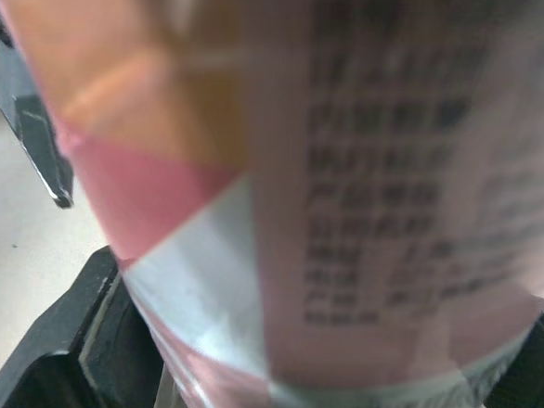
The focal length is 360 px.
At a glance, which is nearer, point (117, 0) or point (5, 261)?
point (117, 0)

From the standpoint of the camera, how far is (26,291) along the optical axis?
0.342 ft

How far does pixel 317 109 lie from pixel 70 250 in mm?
109

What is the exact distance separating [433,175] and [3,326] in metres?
0.112

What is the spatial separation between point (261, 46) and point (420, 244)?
0.091ft

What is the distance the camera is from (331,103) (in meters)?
0.037

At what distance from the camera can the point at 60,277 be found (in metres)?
0.108

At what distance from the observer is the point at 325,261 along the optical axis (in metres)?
0.042

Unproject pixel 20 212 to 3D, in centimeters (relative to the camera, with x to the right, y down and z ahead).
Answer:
(-9.2, 0.3, 13.0)

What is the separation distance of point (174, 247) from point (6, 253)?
10.1 cm

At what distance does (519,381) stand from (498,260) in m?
0.035

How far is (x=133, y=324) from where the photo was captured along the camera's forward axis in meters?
0.065

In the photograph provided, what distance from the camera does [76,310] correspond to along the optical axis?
0.060m

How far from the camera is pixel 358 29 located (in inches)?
1.34

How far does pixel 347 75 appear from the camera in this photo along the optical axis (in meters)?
0.036

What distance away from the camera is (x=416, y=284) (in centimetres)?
4.3

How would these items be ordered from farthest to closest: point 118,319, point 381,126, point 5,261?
1. point 5,261
2. point 118,319
3. point 381,126

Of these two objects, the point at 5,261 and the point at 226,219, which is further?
the point at 5,261

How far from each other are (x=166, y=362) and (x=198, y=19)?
0.055 m

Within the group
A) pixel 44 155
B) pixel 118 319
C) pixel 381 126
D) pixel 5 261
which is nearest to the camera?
pixel 381 126

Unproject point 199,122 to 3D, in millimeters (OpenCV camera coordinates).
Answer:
(-8, -9, 40)

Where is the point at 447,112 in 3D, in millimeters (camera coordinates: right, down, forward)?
(18, -9, 37)

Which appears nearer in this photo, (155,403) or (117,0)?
(117,0)
